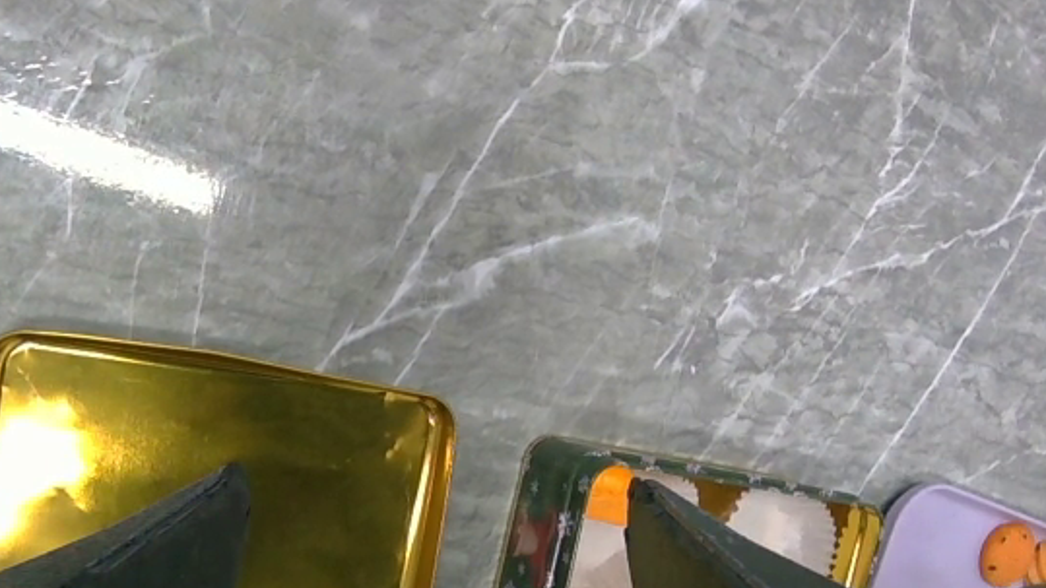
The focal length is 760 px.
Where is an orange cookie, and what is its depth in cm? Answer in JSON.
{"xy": [1008, 552], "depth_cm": 47.2}
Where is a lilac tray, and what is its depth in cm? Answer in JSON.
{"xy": [926, 575], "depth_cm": 45.4}
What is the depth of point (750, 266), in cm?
37.8
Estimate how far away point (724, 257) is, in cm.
37.1
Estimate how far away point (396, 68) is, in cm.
30.0
